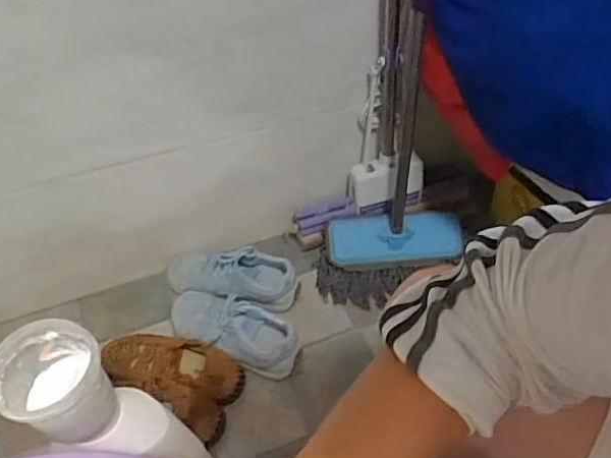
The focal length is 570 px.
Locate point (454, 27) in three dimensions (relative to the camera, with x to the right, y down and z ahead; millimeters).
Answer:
(189, -255, 710)

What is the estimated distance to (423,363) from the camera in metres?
0.337

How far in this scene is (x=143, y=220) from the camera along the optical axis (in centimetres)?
97.9

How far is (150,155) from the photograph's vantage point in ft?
2.906

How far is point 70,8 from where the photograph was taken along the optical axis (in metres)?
0.695

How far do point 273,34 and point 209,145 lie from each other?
0.205 meters

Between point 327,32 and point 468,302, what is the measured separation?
59.8 centimetres

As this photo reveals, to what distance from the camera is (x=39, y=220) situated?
3.026 feet

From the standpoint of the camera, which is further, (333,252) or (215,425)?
(333,252)

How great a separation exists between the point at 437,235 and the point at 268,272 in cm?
31.2

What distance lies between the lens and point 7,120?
785mm

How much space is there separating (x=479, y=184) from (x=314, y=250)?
0.340 m

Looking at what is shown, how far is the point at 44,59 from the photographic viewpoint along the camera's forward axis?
2.383ft

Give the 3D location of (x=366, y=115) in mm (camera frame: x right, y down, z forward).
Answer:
(105, -195, 973)

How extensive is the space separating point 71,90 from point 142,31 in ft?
0.401

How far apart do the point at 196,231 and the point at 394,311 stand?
0.699m

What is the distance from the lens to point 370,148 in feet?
3.351

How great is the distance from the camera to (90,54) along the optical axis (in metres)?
0.747

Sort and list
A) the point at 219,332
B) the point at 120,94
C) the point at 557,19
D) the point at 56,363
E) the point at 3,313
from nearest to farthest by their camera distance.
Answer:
1. the point at 56,363
2. the point at 557,19
3. the point at 120,94
4. the point at 219,332
5. the point at 3,313

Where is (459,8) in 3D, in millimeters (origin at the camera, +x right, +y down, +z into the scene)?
(196, -280, 710)

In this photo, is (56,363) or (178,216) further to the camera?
(178,216)

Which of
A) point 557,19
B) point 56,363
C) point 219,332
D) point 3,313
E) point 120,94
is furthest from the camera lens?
point 3,313

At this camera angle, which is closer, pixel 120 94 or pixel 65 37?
pixel 65 37
